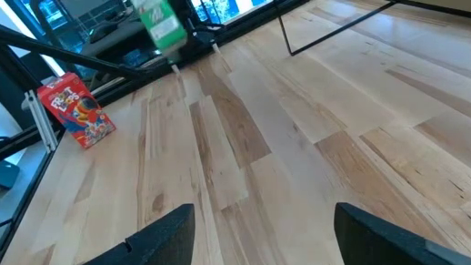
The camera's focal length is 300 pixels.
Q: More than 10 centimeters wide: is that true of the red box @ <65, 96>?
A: no
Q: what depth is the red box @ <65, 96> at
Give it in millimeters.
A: about 525 millimeters
